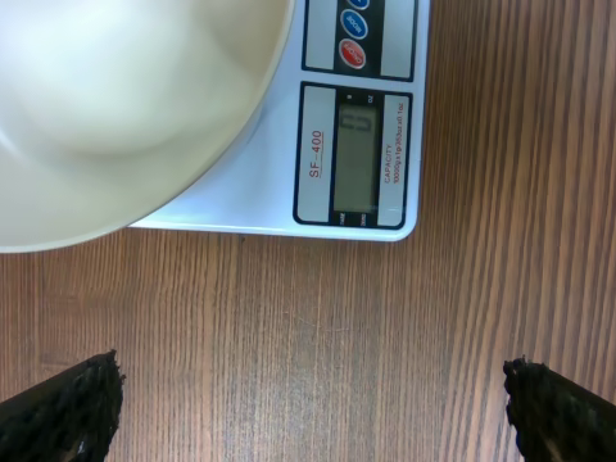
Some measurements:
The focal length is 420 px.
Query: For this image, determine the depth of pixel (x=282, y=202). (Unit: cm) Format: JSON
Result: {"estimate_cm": 20.1}
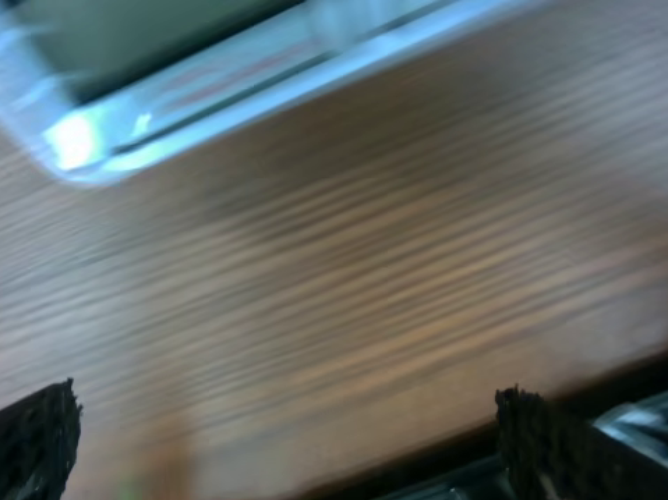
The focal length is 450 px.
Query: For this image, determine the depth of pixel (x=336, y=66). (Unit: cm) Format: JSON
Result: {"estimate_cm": 11.0}
